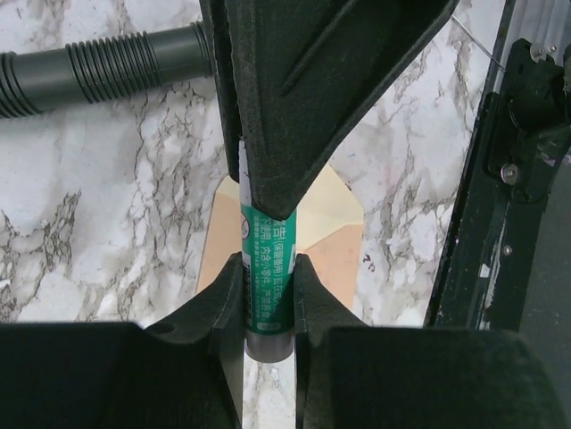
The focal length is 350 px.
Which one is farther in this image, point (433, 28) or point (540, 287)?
point (540, 287)

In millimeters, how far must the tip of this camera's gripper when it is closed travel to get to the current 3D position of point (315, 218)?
219

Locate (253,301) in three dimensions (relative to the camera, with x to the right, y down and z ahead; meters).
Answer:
(-0.011, 0.027, 0.113)

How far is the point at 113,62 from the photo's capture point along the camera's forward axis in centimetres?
26.9

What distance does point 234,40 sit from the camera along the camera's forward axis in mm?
89

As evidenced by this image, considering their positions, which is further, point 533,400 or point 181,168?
point 181,168

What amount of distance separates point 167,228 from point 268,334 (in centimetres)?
22.4

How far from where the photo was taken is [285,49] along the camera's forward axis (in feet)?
0.303

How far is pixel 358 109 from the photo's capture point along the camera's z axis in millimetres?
105

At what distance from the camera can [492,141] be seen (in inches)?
17.36

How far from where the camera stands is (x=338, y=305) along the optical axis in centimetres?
9.1

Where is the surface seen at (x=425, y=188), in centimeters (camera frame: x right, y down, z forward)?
(16.2, -3.6, 41.2)

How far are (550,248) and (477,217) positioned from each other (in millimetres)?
130

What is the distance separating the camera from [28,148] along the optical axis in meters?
0.291

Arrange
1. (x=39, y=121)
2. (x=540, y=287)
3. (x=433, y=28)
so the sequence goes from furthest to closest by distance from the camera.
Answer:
1. (x=540, y=287)
2. (x=39, y=121)
3. (x=433, y=28)

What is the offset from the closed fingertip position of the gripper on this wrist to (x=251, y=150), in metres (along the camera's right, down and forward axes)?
(-0.004, -0.038, -0.049)

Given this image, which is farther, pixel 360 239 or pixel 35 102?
pixel 360 239

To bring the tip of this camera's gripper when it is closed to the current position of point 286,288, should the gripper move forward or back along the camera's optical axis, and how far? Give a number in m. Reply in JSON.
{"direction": "back", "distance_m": 0.026}

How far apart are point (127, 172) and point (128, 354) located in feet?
1.024

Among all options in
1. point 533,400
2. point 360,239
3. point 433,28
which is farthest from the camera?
point 360,239

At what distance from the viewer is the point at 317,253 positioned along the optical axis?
362 millimetres

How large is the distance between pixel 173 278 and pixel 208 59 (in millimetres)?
194

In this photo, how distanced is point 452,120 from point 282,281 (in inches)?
15.76

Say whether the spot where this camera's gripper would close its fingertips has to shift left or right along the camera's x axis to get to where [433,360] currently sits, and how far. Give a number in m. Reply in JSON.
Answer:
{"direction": "right", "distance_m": 0.020}

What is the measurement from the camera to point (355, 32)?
0.319ft

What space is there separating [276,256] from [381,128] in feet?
1.060

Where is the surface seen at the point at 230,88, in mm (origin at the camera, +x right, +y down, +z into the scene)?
(-19, -42, 112)
